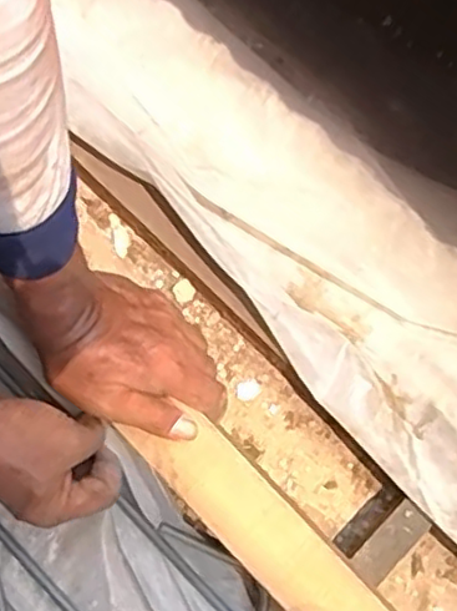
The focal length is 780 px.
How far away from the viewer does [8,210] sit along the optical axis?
410 mm

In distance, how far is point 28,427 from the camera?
0.479 m

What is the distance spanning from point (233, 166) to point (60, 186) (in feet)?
1.669

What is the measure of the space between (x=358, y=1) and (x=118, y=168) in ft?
1.394

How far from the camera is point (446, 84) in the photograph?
984 mm

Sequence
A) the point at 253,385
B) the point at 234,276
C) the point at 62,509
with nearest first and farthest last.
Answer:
the point at 62,509
the point at 234,276
the point at 253,385

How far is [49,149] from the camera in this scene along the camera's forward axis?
0.400 m

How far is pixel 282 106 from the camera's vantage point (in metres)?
0.916

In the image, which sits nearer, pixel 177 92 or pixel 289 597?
pixel 289 597

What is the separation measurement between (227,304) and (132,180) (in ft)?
0.562

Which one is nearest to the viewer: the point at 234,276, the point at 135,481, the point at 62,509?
the point at 62,509

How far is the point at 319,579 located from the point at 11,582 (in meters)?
0.236

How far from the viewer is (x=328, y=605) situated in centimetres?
52.3

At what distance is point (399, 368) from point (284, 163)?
26.8 cm

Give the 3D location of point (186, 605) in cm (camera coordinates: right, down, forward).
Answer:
(-3.3, 22.8, 58.4)

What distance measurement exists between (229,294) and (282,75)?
0.922ft

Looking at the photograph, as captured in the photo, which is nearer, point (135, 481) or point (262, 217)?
point (135, 481)

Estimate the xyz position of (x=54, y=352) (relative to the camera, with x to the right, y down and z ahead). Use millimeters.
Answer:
(-115, 31, 505)

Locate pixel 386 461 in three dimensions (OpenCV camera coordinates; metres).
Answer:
(0.159, 0.158, 0.785)

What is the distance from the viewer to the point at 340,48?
40.58 inches

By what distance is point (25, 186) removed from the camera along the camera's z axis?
0.403 meters

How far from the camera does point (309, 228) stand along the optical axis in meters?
0.885

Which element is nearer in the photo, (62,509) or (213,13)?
(62,509)
